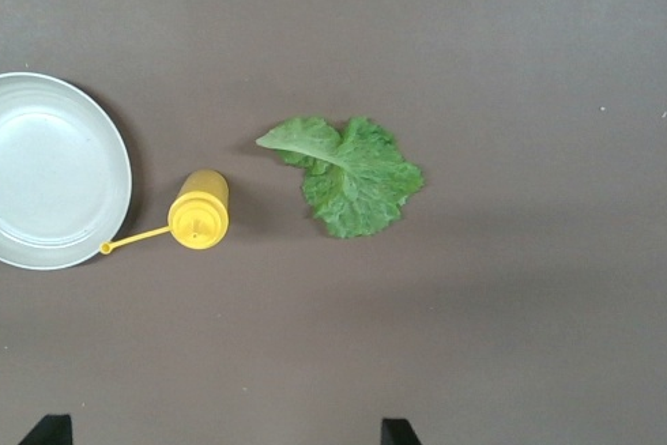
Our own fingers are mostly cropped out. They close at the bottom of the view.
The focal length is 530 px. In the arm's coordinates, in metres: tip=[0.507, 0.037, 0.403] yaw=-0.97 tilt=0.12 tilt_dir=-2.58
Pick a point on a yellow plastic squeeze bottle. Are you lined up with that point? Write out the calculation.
Yellow plastic squeeze bottle: at (198, 226)
Spot straight below the gripper: (253, 206)
Gap right in the picture ≈ -0.040 m
Gap up in the picture ≈ 0.010 m (measured parallel to the ground, though from here the point appears below the landing spot)
Picture right, in the arm's axes = (cos(yaw), sin(yaw)) = (cos(-0.97), sin(-0.97)) = (0.565, -0.825)
Picture up, in the arm's axes = (-sin(yaw), cos(yaw)) = (0.825, 0.565)
Move = gap right × picture right + gap up × picture up = -0.040 × (0.565, -0.825) + 0.010 × (0.825, 0.565) = (-0.014, 0.039) m
New position = tip + move = (0.507, 0.037) + (-0.014, 0.039) = (0.493, 0.076) m
Distance to move = √((-0.014)² + 0.039²) = 0.041 m
Lined up (within 0.02 m)? 0.041 ≥ 0.02, so no
